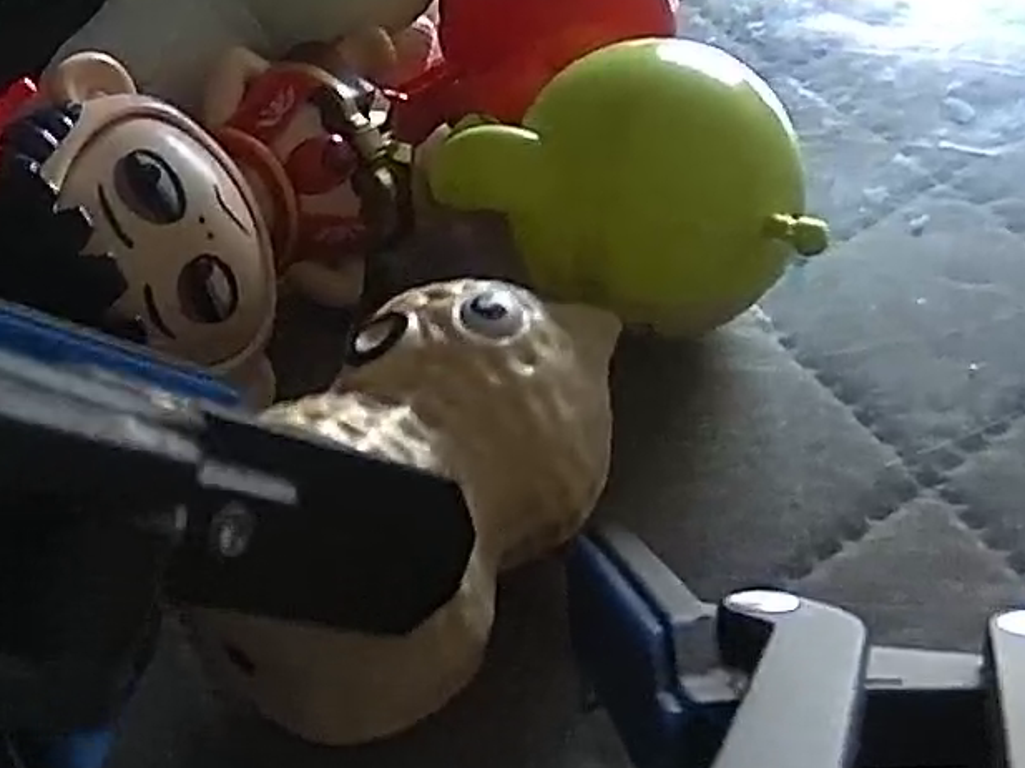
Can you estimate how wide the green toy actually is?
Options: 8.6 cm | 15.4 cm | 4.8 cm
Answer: 4.8 cm
